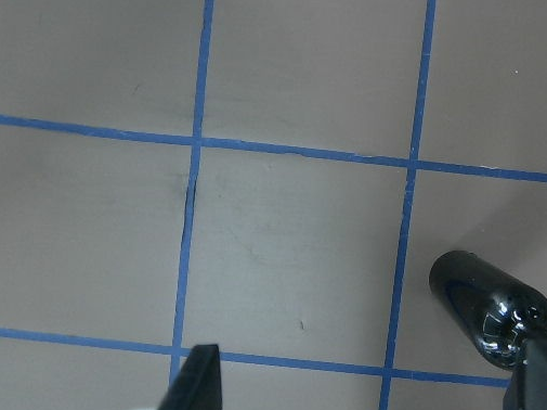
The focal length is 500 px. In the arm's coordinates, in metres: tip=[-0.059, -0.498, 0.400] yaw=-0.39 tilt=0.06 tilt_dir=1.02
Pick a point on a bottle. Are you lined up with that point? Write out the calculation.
Bottle: pixel (491, 308)
Spot straight below the gripper: (339, 210)
Error right in the picture ≈ 0.122 m
Error up in the picture ≈ -0.065 m
Picture right, in the arm's axes = (cos(yaw), sin(yaw)) = (cos(-0.39), sin(-0.39)) = (0.925, -0.380)
Picture up, in the arm's axes = (-sin(yaw), cos(yaw)) = (0.380, 0.925)
Move = error right × picture right + error up × picture up = 0.122 × (0.925, -0.380) + (-0.065) × (0.380, 0.925) = (0.088, -0.106) m
New position = tip + move = (-0.059, -0.498) + (0.088, -0.106) = (0.029, -0.604) m
Distance to move = √(0.088² + (-0.106)²) = 0.138 m
Lined up (within 0.02 m)? 0.138 ≥ 0.02, so no
